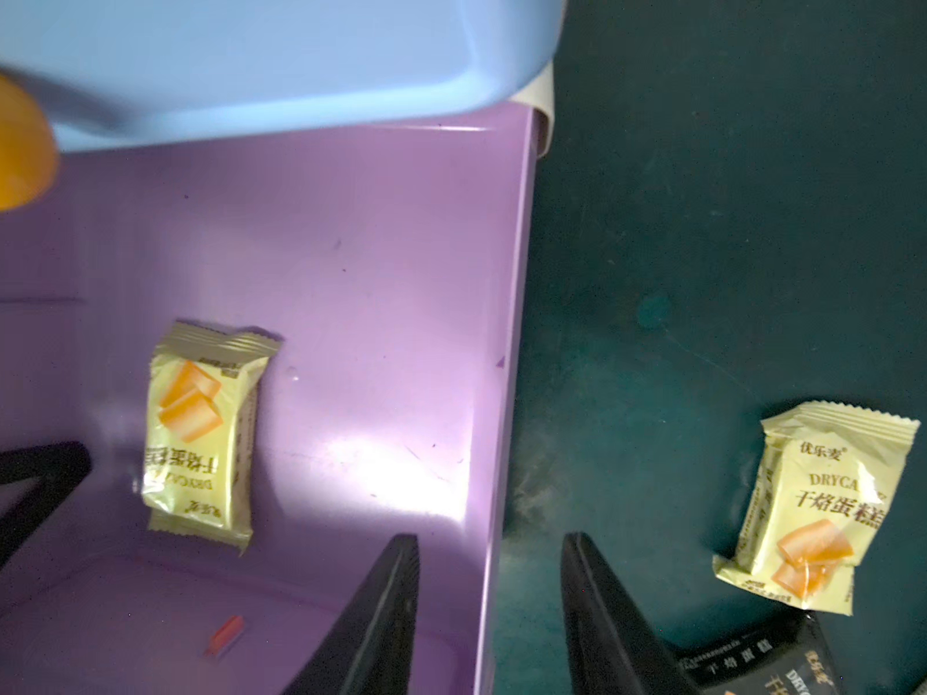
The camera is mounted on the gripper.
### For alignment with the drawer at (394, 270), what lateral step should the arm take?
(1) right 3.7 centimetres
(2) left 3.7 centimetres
2

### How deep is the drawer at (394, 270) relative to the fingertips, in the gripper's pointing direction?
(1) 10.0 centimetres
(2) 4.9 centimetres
1

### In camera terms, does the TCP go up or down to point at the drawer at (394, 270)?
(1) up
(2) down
1

